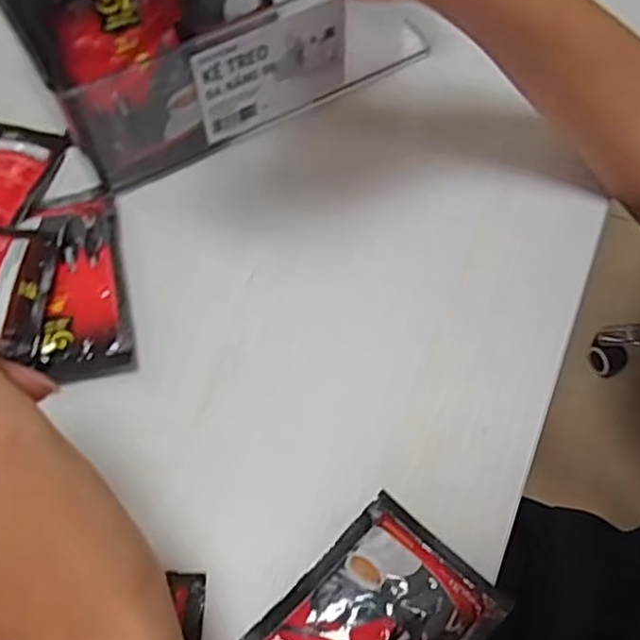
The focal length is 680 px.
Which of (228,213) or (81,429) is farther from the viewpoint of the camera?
(228,213)

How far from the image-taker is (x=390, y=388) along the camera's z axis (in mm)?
312

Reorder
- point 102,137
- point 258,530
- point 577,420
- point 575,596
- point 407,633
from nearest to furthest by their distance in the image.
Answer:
point 407,633 < point 258,530 < point 102,137 < point 575,596 < point 577,420

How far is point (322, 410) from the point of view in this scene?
0.31 meters

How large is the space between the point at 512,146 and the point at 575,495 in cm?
85.9

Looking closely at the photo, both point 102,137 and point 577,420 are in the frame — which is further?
point 577,420

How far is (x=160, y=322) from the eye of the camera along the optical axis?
12.88 inches

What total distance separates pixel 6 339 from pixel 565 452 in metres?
0.99

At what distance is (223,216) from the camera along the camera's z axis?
357mm

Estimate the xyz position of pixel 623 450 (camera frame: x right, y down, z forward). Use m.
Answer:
(0.499, 0.217, 1.087)

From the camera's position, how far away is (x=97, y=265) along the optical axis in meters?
0.34

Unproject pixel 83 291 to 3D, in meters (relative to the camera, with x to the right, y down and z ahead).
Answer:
(-0.111, -0.012, 0.331)

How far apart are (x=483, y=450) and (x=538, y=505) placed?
0.32 metres

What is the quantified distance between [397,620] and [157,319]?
17.5 centimetres

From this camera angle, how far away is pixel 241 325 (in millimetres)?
330

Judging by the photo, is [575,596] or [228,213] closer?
[228,213]

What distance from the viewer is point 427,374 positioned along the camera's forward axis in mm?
315

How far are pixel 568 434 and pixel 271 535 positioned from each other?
94.6cm

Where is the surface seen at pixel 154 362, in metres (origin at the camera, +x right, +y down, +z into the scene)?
(-0.075, 0.021, 0.316)

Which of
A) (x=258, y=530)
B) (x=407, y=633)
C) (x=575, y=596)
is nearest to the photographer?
(x=407, y=633)

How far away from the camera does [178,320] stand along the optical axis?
32.8 cm

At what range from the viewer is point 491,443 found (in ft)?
0.96

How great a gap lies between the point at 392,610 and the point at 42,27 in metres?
0.27
